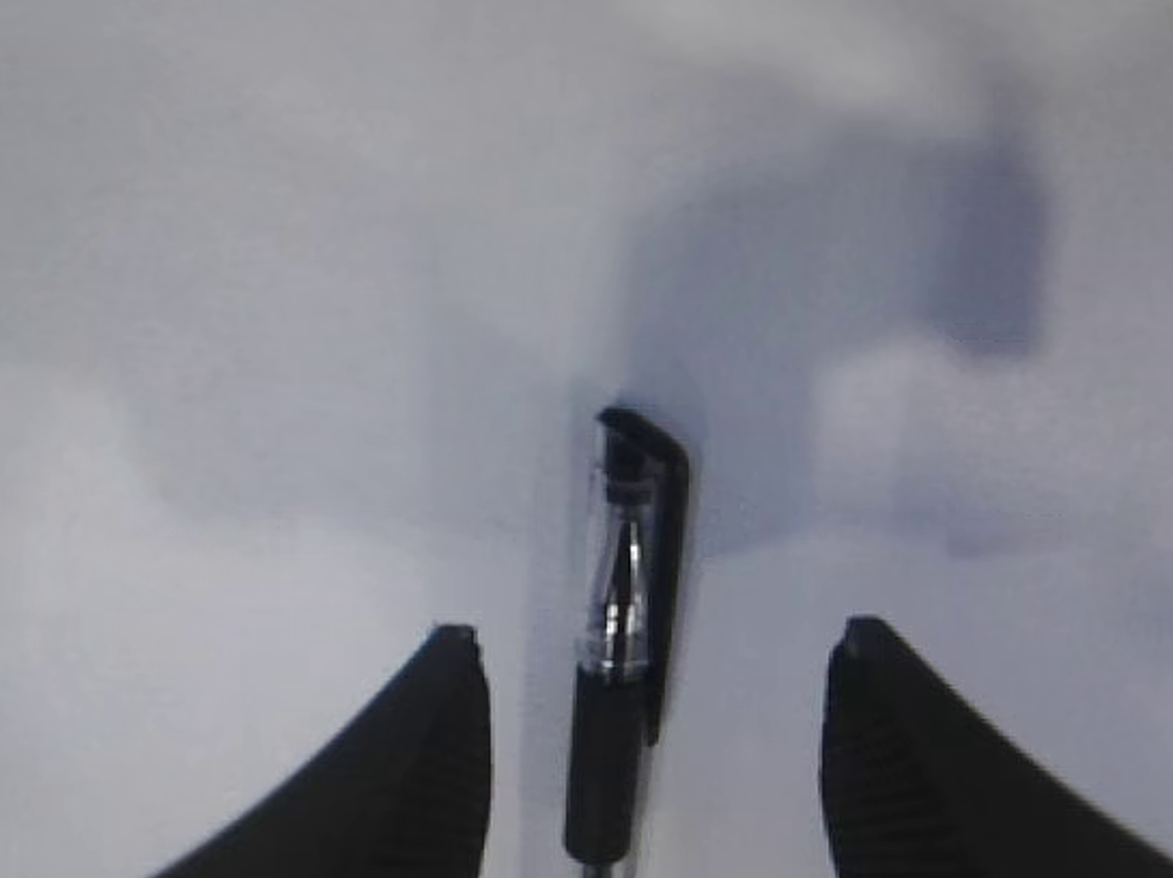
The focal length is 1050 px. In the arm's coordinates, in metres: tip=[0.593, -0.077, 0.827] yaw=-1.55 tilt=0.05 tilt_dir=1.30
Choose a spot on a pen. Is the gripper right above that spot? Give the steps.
Pen: at (642, 470)
Spot straight below the gripper: (653, 557)
Error right in the picture: about -0.001 m
Error up in the picture: about 0.013 m
Picture right, in the arm's axes = (cos(yaw), sin(yaw)) = (cos(-1.55), sin(-1.55)) = (0.021, -1.000)
Picture up, in the arm's axes = (-sin(yaw), cos(yaw)) = (1.000, 0.021)
Move = error right * picture right + error up * picture up = -0.001 * (0.021, -1.000) + 0.013 * (1.000, 0.021) = (0.013, 0.001) m
Goal = tip + move = (0.593, -0.077) + (0.013, 0.001) = (0.606, -0.076) m
Length of the move = sqrt(0.013^2 + 0.001^2) = 0.013 m
Lined up (within 0.02 m)? 0.013 < 0.02, so yes
